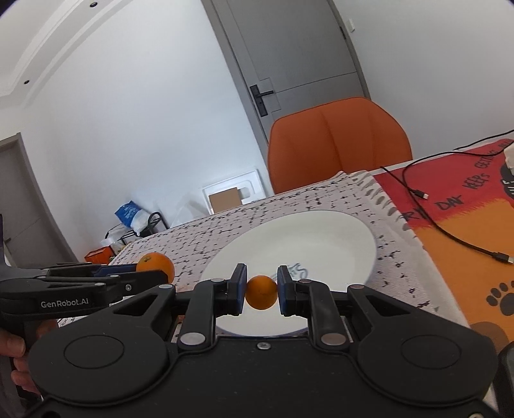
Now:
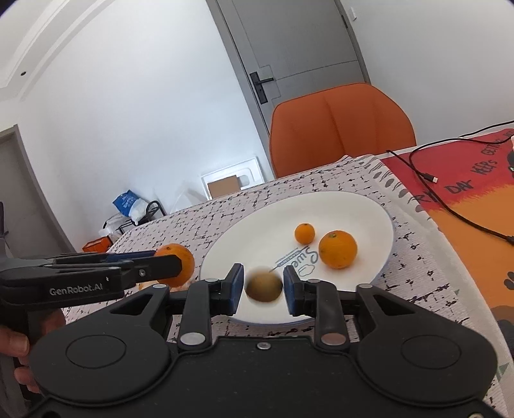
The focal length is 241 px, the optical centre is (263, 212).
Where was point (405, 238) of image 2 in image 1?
[391, 256]
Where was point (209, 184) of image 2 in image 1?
[210, 196]
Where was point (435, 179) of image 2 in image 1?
[426, 195]
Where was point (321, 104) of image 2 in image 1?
[319, 119]
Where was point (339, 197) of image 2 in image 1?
[329, 217]
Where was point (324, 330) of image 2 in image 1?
on the gripper
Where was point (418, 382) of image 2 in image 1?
on the gripper
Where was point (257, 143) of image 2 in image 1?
[257, 156]
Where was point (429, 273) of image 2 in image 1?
[411, 291]
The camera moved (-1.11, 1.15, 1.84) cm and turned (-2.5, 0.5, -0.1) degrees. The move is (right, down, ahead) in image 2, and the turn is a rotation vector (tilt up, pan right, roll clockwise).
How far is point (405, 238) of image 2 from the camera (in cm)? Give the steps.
In image 1: (391, 256)
Lens distortion: too large to triangulate
Depth ≈ 22.5 cm
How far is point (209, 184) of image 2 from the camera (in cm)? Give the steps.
In image 1: (210, 196)
Lens distortion: small
With the camera's turn undone = (210, 196) rotated by (2.5, -0.5, 0.1) degrees = (208, 185)
Shift in x = 208 - 209 = -1 px, too small to triangulate
Depth ≈ 181.4 cm
